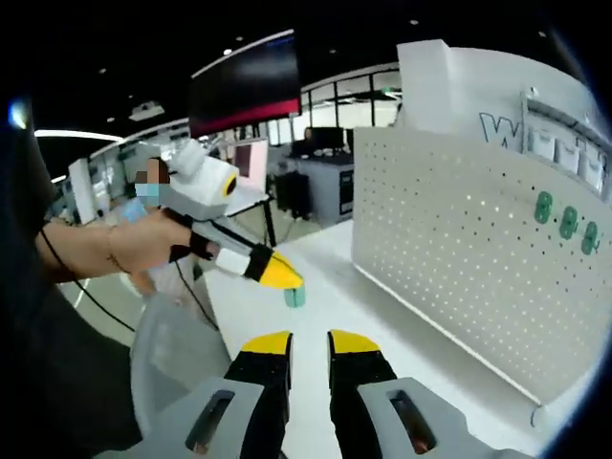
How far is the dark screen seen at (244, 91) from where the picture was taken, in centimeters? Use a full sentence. The dark screen seen at (244, 91) sits 57.5 centimeters from the camera.
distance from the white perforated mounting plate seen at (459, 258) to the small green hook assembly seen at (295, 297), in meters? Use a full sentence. The estimated distance from the small green hook assembly seen at (295, 297) to the white perforated mounting plate seen at (459, 258) is 0.281 meters.
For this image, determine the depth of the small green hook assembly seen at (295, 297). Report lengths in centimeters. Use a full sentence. The small green hook assembly seen at (295, 297) is at a depth of 23.4 centimeters.
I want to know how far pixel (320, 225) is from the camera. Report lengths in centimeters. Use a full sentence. Pixel (320, 225) sits 262.6 centimeters from the camera.
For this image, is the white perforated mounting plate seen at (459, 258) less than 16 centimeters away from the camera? no
